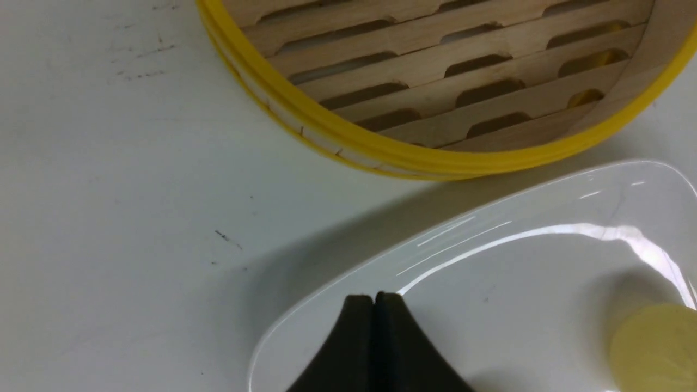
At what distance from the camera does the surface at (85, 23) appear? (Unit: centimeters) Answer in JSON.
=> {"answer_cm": 22.2}
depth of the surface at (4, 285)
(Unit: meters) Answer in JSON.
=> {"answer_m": 0.216}
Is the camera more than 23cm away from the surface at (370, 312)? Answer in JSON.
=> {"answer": false}
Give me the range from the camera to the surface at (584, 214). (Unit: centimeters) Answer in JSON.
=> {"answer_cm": 24.4}
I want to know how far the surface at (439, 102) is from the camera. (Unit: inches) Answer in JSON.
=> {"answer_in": 8.4}
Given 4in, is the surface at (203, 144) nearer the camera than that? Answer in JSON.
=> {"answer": false}
